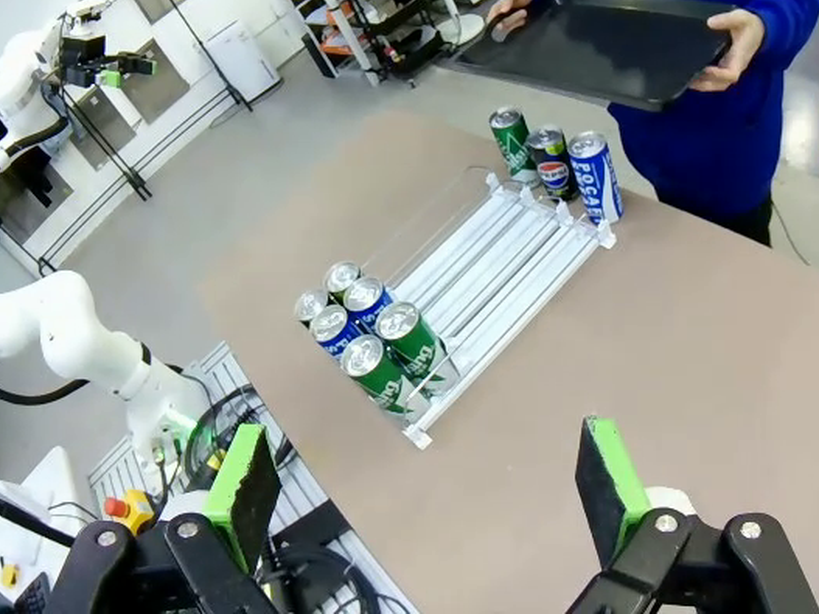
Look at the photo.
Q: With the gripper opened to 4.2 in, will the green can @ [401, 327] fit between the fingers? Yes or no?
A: yes
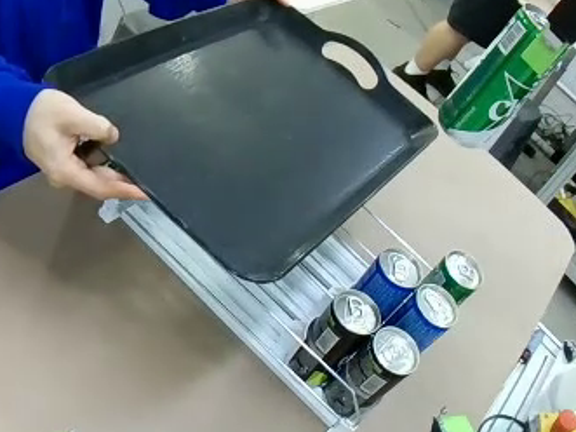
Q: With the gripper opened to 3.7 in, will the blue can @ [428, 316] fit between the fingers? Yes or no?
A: yes
